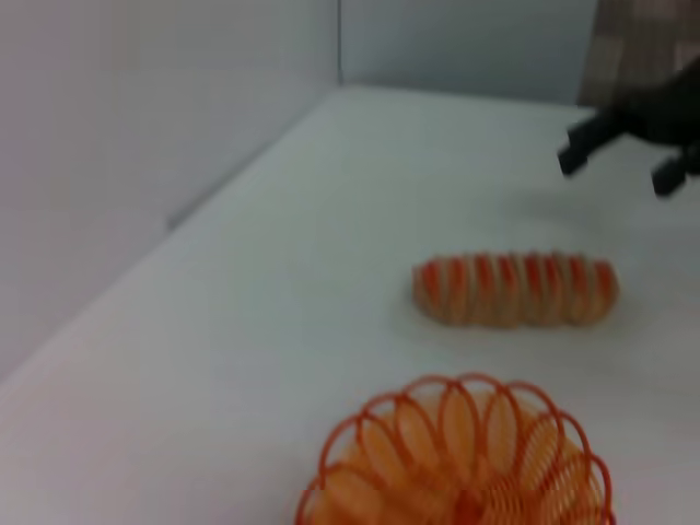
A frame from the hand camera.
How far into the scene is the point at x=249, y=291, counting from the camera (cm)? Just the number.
50.6

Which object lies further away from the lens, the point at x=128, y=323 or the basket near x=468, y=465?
point at x=128, y=323

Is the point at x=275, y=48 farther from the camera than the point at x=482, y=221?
yes

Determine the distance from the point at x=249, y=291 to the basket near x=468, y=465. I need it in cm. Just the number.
22.4

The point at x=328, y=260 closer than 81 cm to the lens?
yes

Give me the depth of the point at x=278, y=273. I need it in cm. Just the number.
52.4

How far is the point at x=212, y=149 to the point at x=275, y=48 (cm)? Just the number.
14.3

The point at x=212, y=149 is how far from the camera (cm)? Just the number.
61.4

